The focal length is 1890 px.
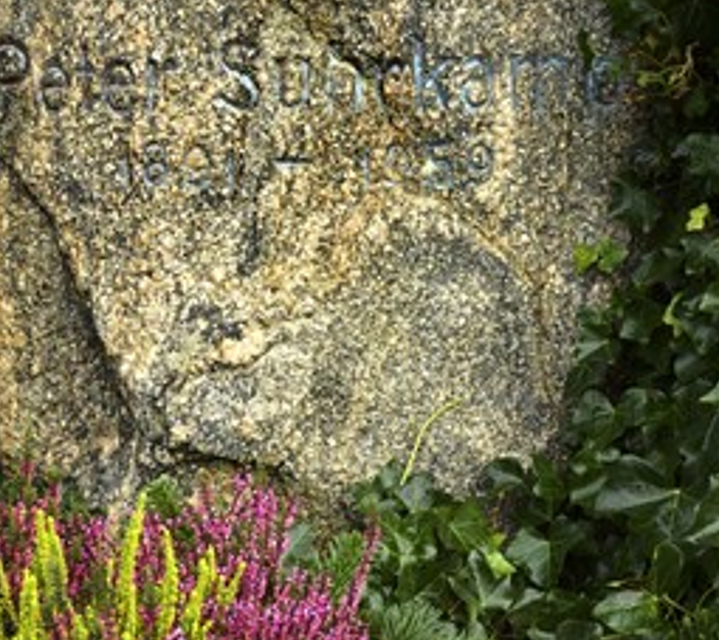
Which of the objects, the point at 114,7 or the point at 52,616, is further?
the point at 114,7

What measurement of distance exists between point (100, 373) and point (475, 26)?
3.05 feet

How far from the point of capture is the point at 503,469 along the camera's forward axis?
3507 mm

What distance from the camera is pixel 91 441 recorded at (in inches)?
135

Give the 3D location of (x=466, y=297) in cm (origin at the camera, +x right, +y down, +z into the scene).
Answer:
(19, -4, 348)

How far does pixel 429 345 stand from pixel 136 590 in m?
0.86

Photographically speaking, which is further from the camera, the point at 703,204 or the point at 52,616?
the point at 703,204

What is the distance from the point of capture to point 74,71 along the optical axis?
342cm

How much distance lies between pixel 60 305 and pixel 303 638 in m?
0.90

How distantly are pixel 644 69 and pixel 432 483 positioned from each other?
86 cm

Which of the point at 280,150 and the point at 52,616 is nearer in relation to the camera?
the point at 52,616

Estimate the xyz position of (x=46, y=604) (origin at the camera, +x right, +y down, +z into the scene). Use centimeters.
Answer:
(-47, 43, 283)

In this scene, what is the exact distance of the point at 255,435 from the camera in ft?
11.2

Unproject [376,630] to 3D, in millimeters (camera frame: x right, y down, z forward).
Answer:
(26, 506, 3133)

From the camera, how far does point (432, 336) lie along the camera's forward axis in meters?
3.48

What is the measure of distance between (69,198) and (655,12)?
1120 millimetres

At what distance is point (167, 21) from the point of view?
341 cm

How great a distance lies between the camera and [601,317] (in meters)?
3.55

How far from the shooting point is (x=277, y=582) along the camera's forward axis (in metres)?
3.06

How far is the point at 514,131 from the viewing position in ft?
11.5

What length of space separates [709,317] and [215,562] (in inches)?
40.1
